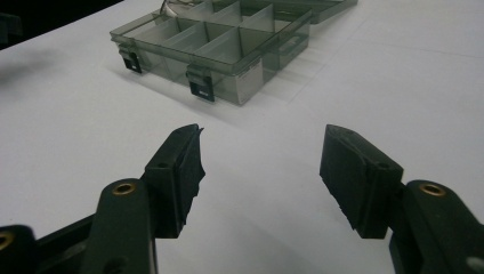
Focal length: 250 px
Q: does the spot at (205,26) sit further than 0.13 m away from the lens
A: yes
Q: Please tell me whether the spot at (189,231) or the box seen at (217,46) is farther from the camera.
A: the box seen at (217,46)
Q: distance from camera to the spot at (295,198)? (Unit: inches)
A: around 5.9 in
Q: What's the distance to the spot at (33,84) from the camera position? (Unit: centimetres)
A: around 31.4 cm
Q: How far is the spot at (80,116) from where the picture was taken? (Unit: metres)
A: around 0.247 m
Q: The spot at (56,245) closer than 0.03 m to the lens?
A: no
